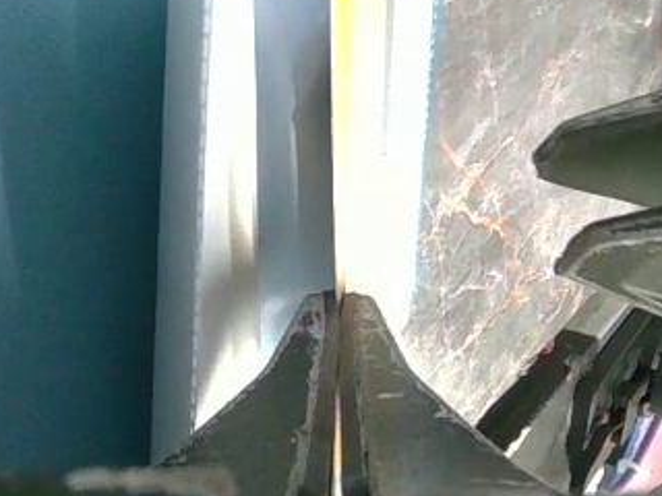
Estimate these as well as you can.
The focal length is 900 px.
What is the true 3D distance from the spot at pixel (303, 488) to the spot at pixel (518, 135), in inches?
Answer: 8.4in
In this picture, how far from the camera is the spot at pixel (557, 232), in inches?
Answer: 13.0in
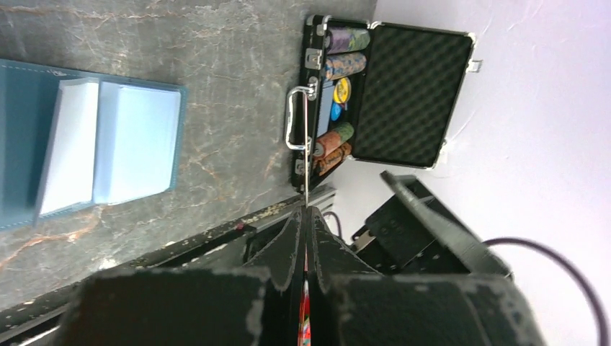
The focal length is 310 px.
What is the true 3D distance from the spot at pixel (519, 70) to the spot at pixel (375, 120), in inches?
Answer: 12.0in
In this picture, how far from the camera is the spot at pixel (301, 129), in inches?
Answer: 20.2in
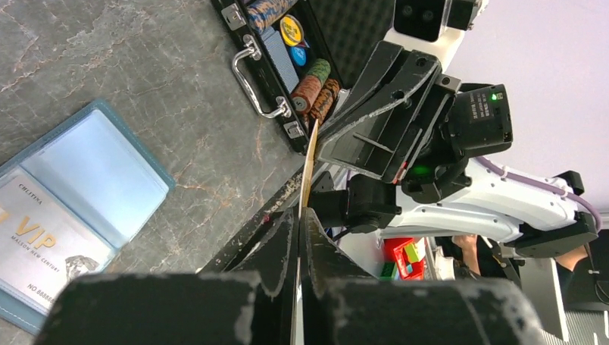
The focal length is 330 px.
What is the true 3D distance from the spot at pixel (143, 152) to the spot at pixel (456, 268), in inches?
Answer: 58.1in
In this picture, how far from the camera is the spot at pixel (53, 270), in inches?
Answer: 9.0in
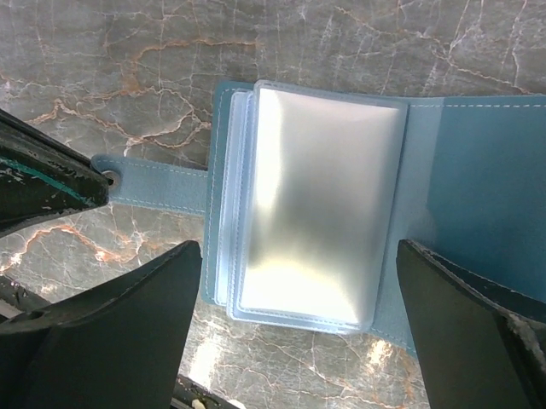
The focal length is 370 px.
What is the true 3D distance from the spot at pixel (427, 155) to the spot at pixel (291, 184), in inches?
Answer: 2.1in
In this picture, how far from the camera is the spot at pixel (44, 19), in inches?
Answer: 7.8in
